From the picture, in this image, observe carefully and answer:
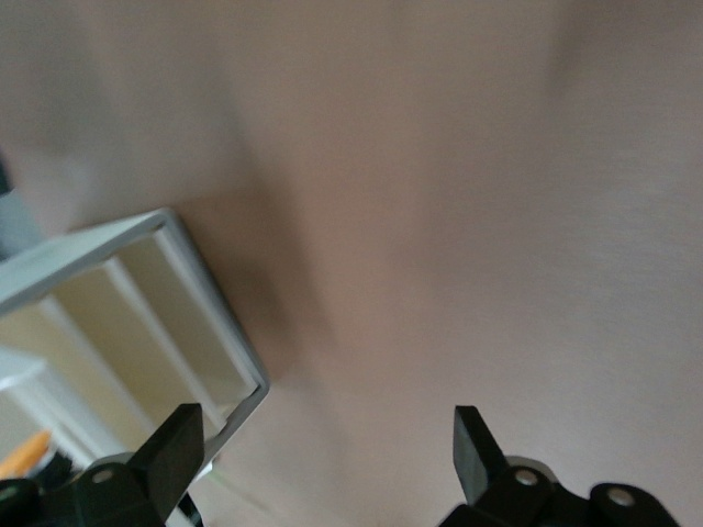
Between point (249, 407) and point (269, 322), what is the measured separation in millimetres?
140

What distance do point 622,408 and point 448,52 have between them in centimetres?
27.7

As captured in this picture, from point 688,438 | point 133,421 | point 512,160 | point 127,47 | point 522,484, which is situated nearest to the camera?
point 522,484

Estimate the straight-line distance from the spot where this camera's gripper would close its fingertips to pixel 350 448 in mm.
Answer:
443

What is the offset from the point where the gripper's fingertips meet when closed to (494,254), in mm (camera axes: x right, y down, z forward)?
(109, -72, 135)

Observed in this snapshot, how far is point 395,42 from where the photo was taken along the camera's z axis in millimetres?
257

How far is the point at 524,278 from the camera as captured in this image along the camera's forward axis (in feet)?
0.97

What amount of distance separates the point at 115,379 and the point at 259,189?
254 millimetres

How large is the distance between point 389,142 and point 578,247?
142 millimetres

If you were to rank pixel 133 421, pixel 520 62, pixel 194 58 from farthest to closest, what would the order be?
1. pixel 133 421
2. pixel 194 58
3. pixel 520 62

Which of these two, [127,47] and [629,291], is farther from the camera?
[127,47]

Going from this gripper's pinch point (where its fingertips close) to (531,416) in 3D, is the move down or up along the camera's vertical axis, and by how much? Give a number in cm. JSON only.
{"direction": "down", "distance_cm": 6.5}

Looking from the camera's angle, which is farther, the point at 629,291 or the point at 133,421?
the point at 133,421

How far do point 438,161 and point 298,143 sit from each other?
0.390 feet

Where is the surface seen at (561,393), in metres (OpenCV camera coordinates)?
(0.162, 0.099, 0.332)

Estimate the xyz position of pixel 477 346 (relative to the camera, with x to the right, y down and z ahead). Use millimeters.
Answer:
(102, 65, 354)

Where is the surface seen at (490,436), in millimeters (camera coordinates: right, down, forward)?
(41, 51, 128)

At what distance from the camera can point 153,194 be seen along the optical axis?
49.4cm

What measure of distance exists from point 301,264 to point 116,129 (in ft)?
0.85

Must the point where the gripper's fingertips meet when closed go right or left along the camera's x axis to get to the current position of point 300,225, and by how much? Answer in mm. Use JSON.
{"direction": "left", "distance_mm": 39}

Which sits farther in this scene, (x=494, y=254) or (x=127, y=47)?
(x=127, y=47)

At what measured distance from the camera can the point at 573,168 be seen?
0.796 feet

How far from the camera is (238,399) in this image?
1.884 ft

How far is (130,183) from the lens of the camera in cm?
50.9

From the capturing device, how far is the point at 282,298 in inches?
18.35

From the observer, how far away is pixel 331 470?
642 millimetres

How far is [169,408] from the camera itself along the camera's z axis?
517 mm
